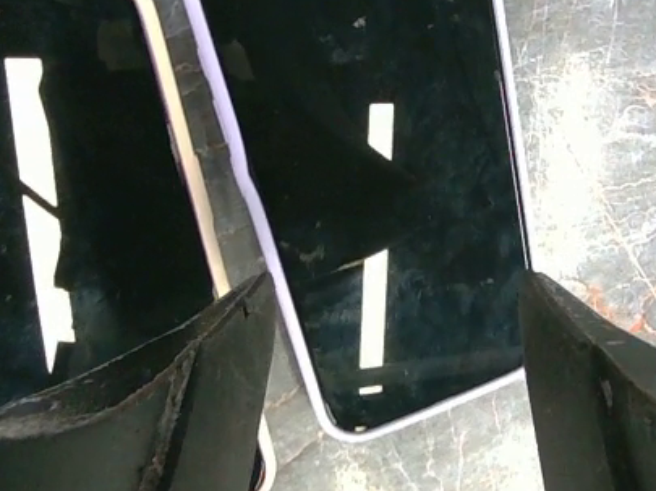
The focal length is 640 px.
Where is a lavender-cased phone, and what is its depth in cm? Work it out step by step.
Location: (365, 127)
Opposite edges: (234, 171), (515, 117)
Span in pixels = √((515 - 234)² + (171 - 117)²) = 286 px
Actual span ≈ 7.5 cm
Distance = focal length × actual span / span in pixels = 640 × 7.5 / 286 = 16.8 cm
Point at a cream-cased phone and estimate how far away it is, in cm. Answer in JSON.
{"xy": [41, 190], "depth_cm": 13.8}
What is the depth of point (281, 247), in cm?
16.1
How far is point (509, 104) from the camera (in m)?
0.171
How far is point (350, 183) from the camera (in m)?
0.162
